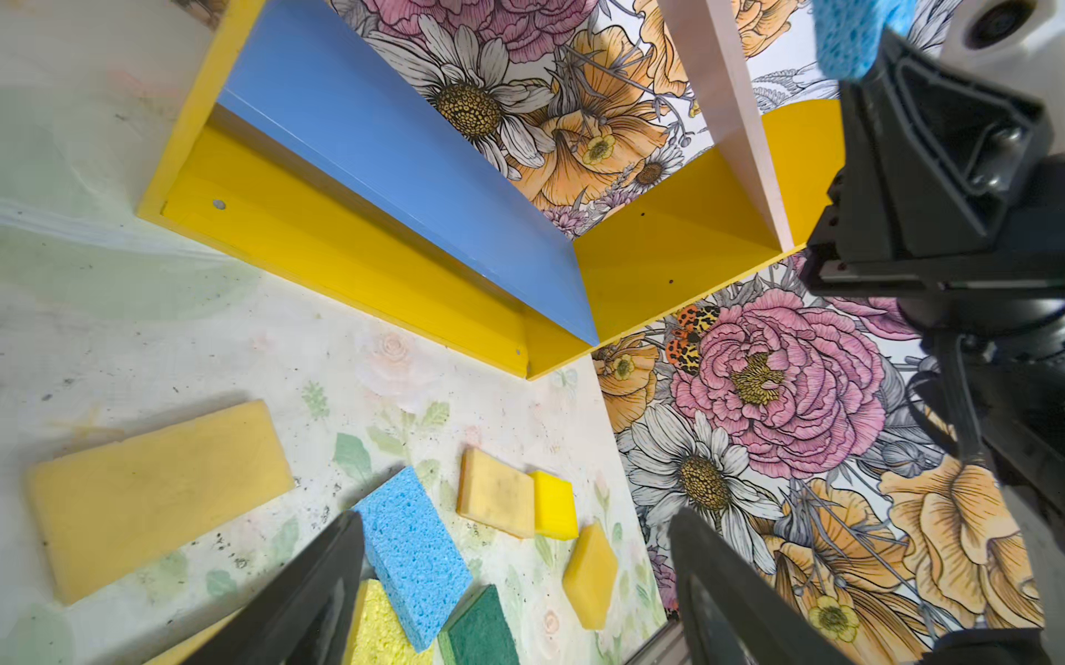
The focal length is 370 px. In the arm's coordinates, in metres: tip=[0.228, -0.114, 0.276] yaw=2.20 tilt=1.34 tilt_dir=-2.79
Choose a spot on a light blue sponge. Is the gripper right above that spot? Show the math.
Light blue sponge: at (412, 552)
Going straight down, the gripper lands at: (171, 628)
Error right in the picture ≈ 0.143 m
Error up in the picture ≈ 0.057 m
Picture right, in the arm's axes = (cos(yaw), sin(yaw)) = (cos(2.20), sin(2.20)) = (-0.589, 0.808)
Picture up, in the arm's axes = (-sin(yaw), cos(yaw)) = (-0.808, -0.589)
Move = error right · picture right + error up · picture up = 0.143 · (-0.589, 0.808) + 0.057 · (-0.808, -0.589) = (-0.130, 0.082) m
Target = tip + move = (0.228, -0.114) + (-0.130, 0.082) = (0.098, -0.032) m
Length of the move = √((-0.130)² + 0.082²) = 0.154 m
Lined up (within 0.02 m)? 0.154 ≥ 0.02, so no
